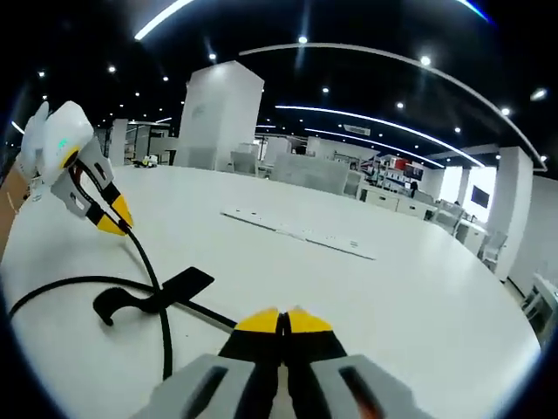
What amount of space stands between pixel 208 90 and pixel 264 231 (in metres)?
3.129

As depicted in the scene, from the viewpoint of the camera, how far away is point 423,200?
2610 millimetres

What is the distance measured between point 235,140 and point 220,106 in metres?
0.678

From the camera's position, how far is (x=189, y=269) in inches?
6.63

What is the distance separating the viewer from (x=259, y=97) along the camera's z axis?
9.540 ft

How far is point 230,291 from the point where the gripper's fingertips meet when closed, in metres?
0.063

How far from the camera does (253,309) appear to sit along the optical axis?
0.137 meters

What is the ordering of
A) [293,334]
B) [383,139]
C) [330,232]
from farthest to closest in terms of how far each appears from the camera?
1. [383,139]
2. [330,232]
3. [293,334]

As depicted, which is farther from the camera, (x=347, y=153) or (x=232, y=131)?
(x=347, y=153)

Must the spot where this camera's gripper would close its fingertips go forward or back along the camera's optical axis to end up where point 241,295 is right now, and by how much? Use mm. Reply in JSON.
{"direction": "forward", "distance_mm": 24}

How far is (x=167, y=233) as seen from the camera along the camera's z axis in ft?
0.754

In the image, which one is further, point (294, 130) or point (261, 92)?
point (294, 130)

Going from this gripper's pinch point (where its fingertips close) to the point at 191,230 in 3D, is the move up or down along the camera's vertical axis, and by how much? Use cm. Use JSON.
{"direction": "up", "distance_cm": 4.3}

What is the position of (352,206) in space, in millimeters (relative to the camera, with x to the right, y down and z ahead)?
(255, -58, 623)

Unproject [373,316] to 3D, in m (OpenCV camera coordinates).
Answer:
(0.086, 0.088, 0.141)

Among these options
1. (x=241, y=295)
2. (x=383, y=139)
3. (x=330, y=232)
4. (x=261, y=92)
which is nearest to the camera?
(x=241, y=295)

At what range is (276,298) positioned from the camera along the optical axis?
15.5 centimetres

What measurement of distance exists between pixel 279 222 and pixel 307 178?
2.242 ft

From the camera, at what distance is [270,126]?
205.28 inches

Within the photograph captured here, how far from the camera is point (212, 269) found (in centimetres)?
17.8

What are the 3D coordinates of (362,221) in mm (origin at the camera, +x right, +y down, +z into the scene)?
(212, -4, 450)

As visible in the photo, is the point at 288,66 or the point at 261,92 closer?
the point at 288,66

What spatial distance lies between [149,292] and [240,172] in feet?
8.137

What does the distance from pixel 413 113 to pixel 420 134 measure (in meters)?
0.999

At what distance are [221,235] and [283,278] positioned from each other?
120 mm

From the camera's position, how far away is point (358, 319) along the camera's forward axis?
13.6 centimetres

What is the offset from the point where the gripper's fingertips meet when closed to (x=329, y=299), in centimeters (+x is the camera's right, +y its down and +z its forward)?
(3.4, 1.9, 3.4)
